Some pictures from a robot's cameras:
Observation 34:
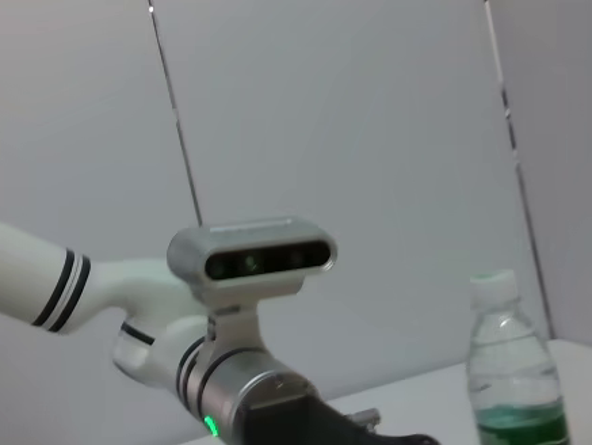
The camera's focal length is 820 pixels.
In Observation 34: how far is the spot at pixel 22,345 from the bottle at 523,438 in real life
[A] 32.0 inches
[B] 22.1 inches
[B]
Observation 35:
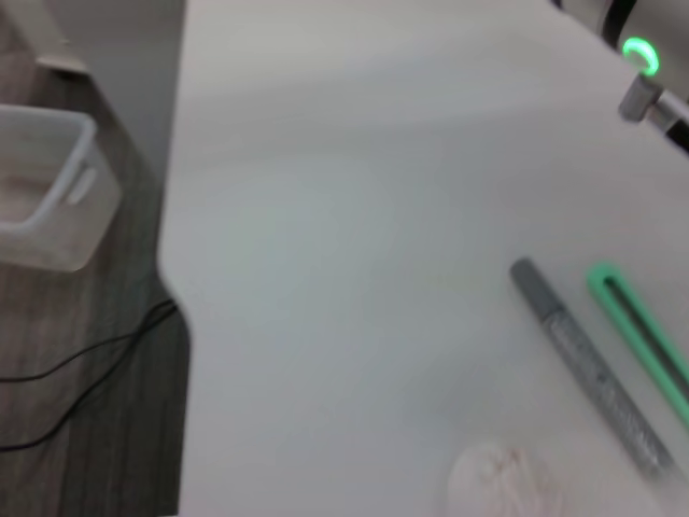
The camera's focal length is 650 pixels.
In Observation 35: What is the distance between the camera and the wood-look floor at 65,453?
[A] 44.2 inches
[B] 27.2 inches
[A]
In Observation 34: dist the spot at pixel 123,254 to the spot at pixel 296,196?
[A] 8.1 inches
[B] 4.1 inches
[A]
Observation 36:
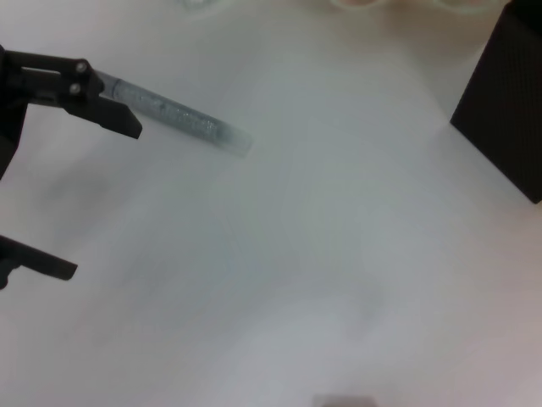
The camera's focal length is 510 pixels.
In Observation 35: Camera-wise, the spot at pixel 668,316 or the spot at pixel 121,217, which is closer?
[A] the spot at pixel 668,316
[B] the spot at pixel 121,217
[A]
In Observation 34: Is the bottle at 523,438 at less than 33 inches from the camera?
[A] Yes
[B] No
[A]
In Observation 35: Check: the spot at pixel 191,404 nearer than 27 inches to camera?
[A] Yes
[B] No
[A]
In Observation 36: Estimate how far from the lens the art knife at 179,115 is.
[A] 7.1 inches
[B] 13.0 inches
[B]
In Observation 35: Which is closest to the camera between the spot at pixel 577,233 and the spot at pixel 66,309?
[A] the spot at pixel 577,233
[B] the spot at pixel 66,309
[A]
